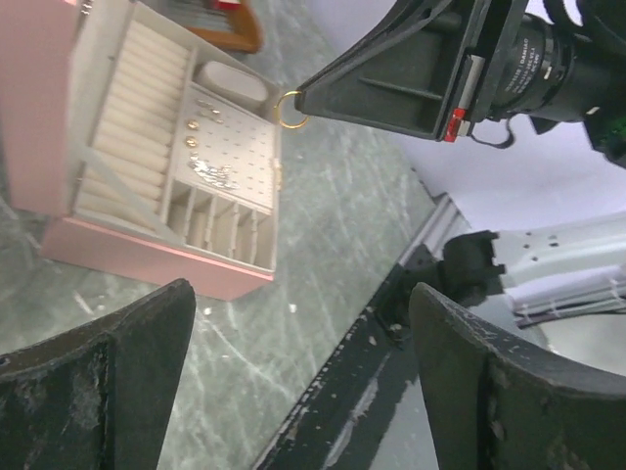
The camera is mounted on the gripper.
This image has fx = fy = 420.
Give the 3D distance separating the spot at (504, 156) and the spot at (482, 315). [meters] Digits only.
0.291
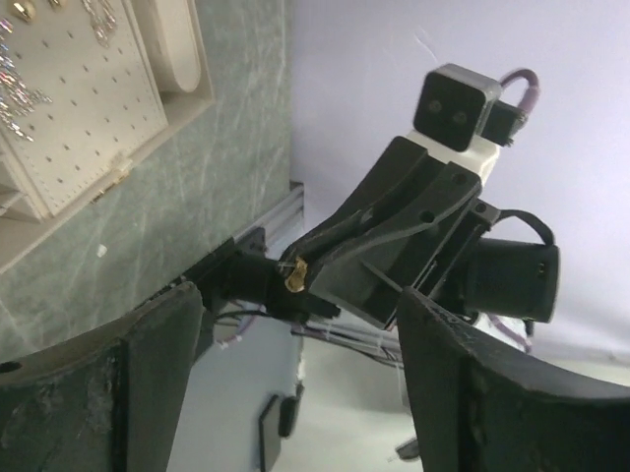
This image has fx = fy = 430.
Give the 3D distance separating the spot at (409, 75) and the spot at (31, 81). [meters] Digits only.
0.585
